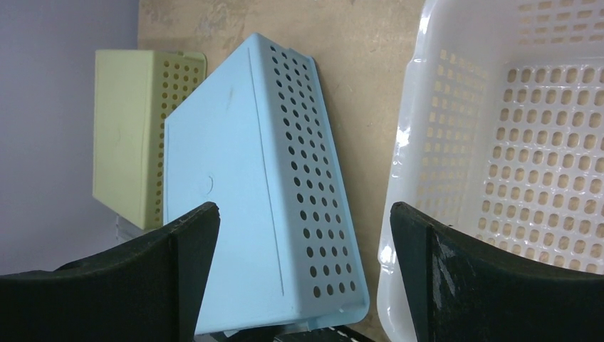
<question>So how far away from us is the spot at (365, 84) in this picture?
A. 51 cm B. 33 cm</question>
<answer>B</answer>
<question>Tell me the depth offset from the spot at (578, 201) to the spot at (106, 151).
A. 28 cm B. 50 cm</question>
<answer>A</answer>
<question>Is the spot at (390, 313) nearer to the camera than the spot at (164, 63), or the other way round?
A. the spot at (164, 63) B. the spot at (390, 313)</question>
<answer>B</answer>
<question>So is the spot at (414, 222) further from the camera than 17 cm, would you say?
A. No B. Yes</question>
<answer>A</answer>
